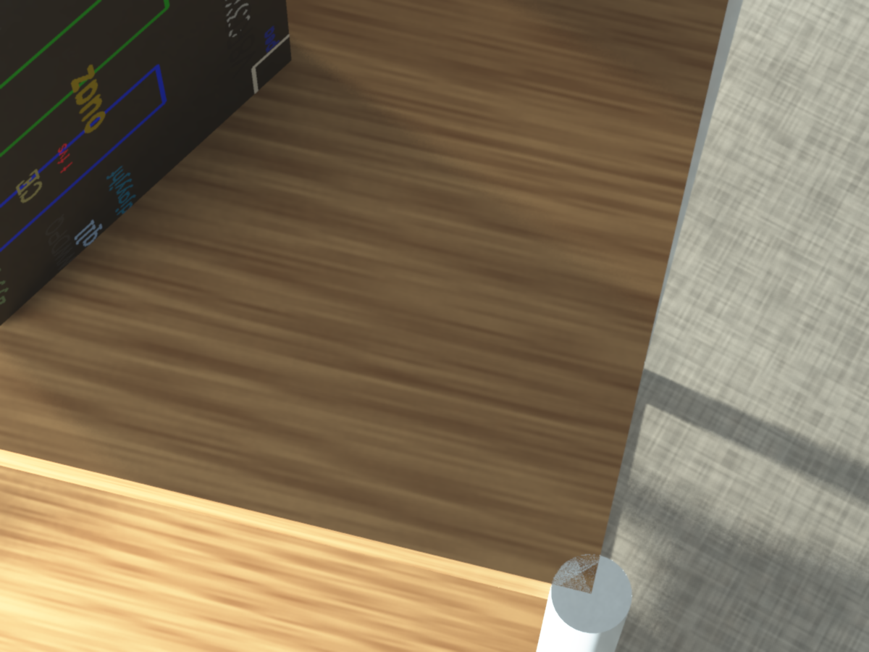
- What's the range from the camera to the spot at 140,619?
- 73.8 centimetres
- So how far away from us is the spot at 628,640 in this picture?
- 120.8 centimetres
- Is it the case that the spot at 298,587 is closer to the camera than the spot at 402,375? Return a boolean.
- false
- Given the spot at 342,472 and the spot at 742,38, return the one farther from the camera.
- the spot at 742,38
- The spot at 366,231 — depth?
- 54.3 centimetres
